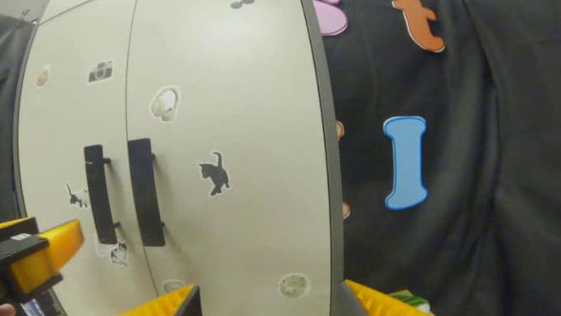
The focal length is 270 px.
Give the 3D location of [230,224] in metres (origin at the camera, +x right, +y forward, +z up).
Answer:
(-0.061, 0.310, -0.093)

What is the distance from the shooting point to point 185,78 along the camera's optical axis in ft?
1.01

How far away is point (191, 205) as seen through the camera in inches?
12.10

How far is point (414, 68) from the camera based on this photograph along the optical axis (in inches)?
26.92

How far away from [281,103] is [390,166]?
0.49 meters

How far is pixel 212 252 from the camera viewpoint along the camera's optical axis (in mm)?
309

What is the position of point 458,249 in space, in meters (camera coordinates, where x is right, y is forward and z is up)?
(0.618, 0.692, -0.335)

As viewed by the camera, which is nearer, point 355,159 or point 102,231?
point 102,231

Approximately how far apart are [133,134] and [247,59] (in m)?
0.18

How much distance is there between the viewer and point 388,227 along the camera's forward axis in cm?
69.2

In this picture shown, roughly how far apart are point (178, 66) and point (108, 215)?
0.23m

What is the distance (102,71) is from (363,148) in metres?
0.63

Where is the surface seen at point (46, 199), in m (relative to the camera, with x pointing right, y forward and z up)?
(-0.379, 0.294, -0.065)

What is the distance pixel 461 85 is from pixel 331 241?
30.10 inches

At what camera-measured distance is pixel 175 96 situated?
12.06 inches

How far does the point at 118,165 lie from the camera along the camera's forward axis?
0.989 ft

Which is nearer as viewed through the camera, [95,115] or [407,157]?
[95,115]

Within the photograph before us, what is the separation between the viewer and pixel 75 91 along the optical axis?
11.61 inches

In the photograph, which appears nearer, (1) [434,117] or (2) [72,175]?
(2) [72,175]

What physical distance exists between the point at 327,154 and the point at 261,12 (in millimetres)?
238

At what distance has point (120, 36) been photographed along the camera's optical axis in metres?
0.30
